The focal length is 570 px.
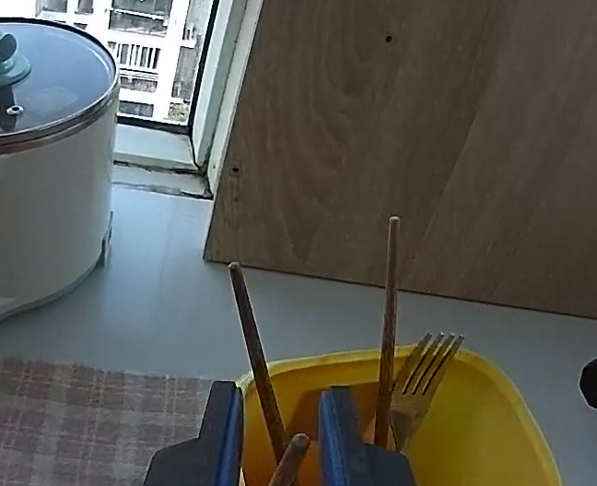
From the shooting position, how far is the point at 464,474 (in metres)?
0.274

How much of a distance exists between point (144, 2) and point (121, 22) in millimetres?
28

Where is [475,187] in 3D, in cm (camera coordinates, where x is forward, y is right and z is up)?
(44.6, 14.4, 4.5)

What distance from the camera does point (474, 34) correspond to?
373 millimetres

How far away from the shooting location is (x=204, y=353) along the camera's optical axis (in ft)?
1.283

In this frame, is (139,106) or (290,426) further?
(139,106)

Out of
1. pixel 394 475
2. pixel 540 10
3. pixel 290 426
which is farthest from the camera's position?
pixel 540 10

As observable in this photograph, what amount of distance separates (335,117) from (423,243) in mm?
139

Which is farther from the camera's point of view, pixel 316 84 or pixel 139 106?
pixel 139 106

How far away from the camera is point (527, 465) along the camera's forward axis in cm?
23.4

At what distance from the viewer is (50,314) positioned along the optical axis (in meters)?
0.373

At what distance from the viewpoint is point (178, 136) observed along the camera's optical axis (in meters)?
0.536

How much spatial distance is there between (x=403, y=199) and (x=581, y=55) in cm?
18.7

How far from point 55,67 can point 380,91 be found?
8.77 inches

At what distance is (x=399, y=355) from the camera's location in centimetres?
25.3

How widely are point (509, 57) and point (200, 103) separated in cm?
27.6

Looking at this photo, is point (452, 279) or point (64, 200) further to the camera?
point (452, 279)

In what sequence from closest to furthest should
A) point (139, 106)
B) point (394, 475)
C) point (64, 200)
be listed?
point (394, 475)
point (64, 200)
point (139, 106)

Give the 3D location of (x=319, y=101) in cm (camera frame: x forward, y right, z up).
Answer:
(39.1, 1.5, 9.9)

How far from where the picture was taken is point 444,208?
1.493ft

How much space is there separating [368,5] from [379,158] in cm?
11.7

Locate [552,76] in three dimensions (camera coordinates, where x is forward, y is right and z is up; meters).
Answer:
(0.395, 0.196, 0.129)

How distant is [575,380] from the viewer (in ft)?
1.566
